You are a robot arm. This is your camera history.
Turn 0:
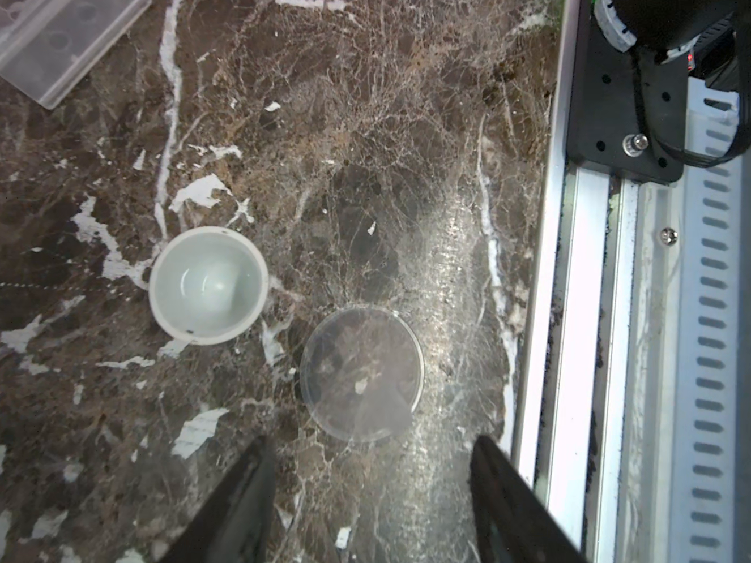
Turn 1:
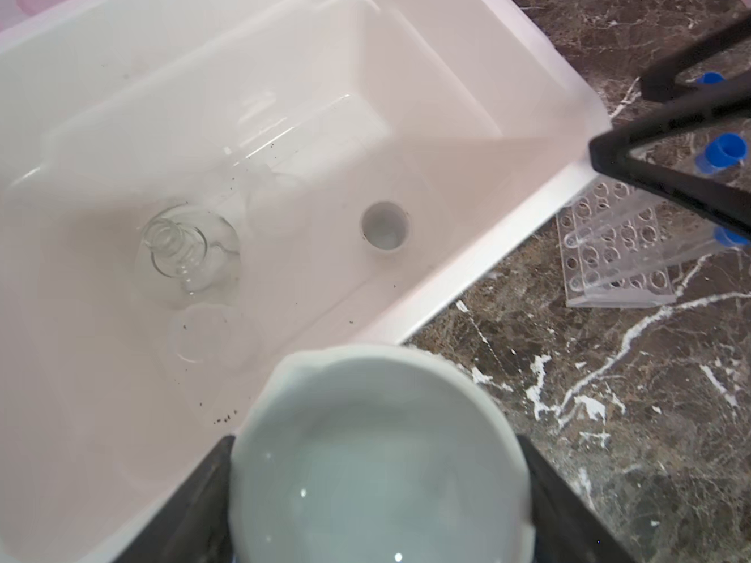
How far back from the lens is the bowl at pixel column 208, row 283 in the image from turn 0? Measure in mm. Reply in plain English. The camera is 171 mm from the bowl at pixel column 208, row 283 in the image from turn 0.
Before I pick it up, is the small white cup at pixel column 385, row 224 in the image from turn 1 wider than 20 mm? yes
